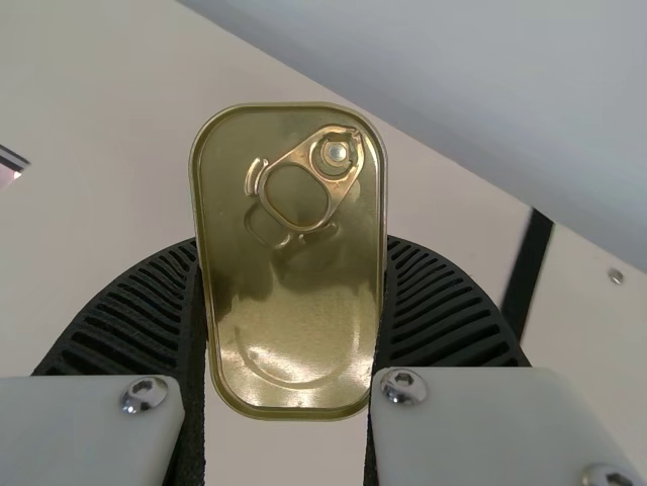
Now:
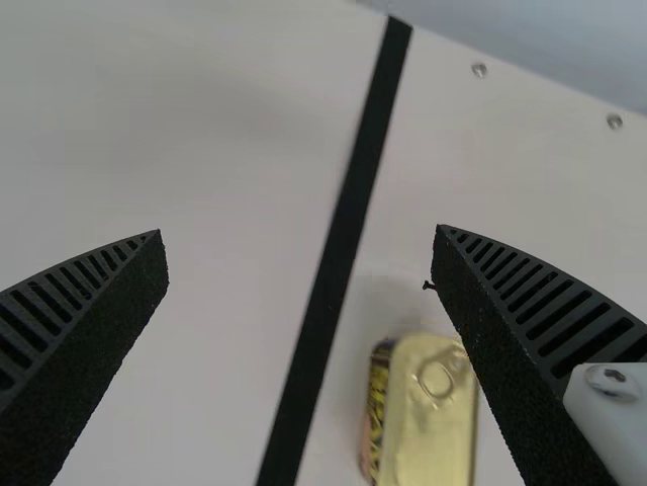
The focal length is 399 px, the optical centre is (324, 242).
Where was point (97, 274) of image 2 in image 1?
on the gripper
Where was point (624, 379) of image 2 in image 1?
on the gripper
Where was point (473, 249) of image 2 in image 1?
on the gripper
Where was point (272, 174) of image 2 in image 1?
hidden
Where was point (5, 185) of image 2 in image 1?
hidden
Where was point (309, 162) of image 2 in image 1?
hidden
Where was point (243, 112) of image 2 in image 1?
hidden
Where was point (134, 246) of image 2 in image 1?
on the gripper
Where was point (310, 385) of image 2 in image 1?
out of view
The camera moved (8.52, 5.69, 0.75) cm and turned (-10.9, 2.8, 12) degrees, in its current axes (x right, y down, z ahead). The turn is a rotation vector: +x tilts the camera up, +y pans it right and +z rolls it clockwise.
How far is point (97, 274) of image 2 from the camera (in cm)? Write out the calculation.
Same point in image 1: it moves with the camera, so can't triangulate
Estimated depth ~ 9.4 cm
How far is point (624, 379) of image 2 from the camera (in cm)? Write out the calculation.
Same point in image 1: it moves with the camera, so can't triangulate
Estimated depth ~ 5.8 cm
